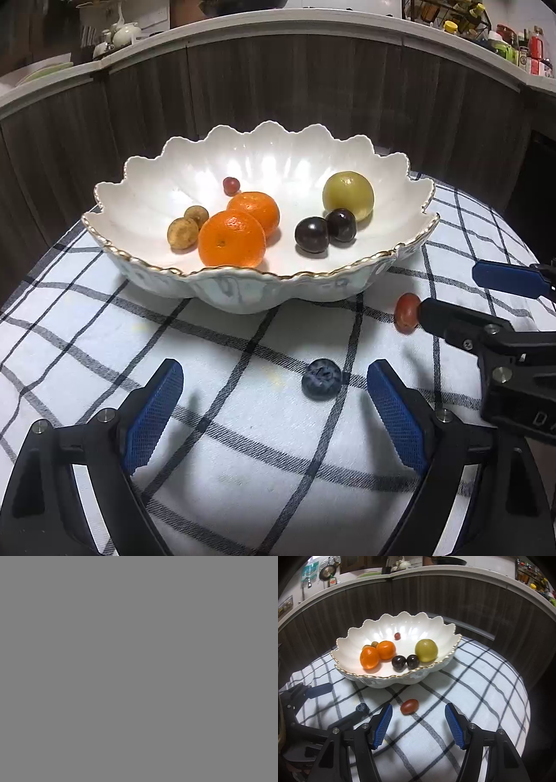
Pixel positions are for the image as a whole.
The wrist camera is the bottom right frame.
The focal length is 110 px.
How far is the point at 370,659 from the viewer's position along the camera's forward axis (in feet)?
0.612

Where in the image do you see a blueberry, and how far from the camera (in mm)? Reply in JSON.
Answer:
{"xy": [362, 707], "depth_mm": 144}

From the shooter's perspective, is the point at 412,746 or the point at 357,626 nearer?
the point at 412,746

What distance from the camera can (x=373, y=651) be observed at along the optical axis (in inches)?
7.44

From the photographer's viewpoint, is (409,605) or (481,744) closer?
(481,744)

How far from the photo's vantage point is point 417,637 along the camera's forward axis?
11.69 inches

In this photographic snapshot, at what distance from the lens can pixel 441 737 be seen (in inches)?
4.91

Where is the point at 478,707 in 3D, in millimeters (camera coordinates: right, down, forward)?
(99, 52, 151)

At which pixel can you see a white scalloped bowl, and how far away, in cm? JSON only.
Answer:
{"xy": [431, 669], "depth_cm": 13.9}

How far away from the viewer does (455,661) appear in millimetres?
234

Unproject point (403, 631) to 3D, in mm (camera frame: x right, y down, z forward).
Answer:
(-45, -137, 310)

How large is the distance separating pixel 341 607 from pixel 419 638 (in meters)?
0.787

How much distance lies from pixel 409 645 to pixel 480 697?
0.209m

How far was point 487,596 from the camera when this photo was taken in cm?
36.3

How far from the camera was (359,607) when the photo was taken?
66.9cm

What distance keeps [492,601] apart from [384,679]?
640 millimetres

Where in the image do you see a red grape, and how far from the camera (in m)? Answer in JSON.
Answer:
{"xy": [409, 706], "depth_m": 0.149}

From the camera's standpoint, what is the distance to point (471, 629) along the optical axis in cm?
56.2

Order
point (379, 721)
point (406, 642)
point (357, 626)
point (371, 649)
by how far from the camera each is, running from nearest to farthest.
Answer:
point (379, 721) < point (371, 649) < point (406, 642) < point (357, 626)

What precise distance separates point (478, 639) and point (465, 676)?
0.518 meters
